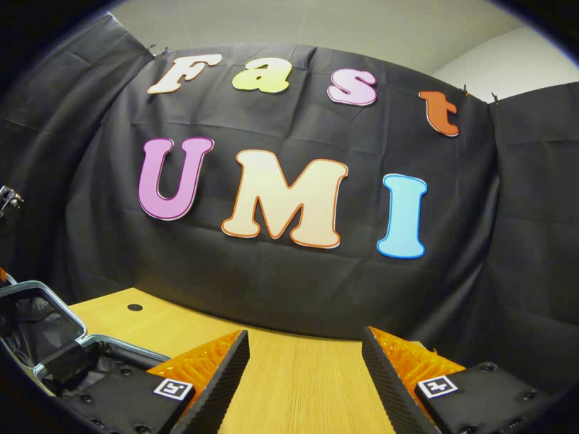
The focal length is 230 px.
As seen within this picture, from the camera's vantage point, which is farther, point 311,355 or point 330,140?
point 330,140

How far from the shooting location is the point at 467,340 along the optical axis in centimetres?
60.0

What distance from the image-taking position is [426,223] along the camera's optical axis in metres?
0.684

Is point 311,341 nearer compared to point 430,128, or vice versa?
point 311,341

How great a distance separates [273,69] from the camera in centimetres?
77.7

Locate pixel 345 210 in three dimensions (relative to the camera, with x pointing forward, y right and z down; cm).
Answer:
(70.2, 17.7, -2.3)

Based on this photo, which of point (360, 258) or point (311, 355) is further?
point (360, 258)

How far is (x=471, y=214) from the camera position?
679mm

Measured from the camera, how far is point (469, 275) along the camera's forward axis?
0.676 m

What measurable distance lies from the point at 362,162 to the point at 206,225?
564 millimetres

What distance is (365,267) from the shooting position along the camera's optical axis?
67.5 centimetres

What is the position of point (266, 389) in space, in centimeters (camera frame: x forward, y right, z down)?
(37.5, -6.4, 44.1)

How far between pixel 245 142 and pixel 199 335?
71.1 cm

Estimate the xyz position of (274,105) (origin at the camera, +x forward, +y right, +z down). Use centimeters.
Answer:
(74.4, -6.0, -46.4)

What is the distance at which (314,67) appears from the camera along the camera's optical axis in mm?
781

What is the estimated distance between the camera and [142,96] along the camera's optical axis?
2.513 feet

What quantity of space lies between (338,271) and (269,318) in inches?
11.50

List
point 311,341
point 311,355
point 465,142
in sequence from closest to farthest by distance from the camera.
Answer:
point 311,355 < point 311,341 < point 465,142

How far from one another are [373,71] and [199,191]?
3.044 feet

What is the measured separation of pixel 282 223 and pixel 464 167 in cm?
76.8

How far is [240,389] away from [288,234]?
0.514 meters

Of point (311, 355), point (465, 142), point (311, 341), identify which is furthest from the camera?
point (465, 142)

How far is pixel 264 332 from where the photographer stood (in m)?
0.662
